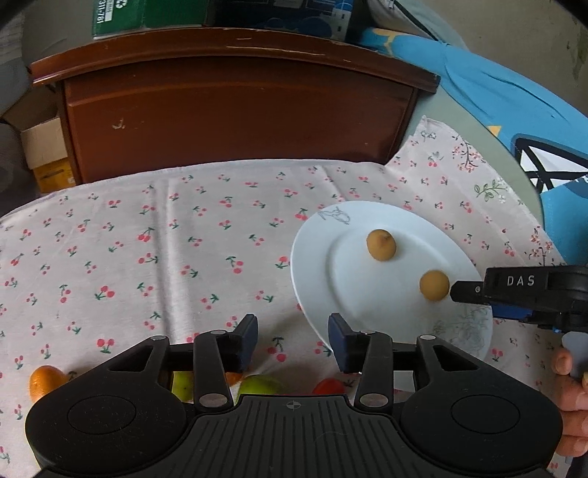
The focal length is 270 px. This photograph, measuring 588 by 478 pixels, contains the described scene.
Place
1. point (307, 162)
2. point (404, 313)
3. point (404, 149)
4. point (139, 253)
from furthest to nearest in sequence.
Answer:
point (404, 149), point (307, 162), point (404, 313), point (139, 253)

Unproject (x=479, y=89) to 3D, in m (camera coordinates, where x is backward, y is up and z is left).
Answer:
(-0.244, 0.210, -0.235)

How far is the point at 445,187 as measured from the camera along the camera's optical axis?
1.042 feet

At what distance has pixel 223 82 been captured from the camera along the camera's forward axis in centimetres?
22.2

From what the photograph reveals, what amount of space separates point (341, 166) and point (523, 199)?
0.774 ft

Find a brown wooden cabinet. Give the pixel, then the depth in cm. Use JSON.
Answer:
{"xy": [235, 107], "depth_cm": 24.9}

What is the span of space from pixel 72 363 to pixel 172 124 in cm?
23.1

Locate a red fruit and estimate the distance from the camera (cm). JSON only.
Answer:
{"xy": [328, 385], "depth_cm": 15.3}

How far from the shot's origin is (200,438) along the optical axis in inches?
1.81

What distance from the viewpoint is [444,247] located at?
0.265 metres

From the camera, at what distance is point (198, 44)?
0.178 meters

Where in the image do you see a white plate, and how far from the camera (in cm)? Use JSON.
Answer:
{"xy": [367, 294], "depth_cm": 21.5}

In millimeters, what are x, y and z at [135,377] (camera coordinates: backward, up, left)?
(-64, -35, 46)

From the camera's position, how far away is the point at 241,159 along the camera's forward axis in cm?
30.6

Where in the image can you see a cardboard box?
(42, 146)

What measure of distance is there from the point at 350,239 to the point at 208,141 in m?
0.182

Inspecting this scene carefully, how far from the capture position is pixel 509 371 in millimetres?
193

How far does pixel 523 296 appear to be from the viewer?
13.5cm

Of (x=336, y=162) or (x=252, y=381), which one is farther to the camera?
(x=336, y=162)

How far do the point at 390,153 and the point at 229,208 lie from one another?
0.907 feet

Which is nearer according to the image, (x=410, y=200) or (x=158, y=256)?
(x=158, y=256)
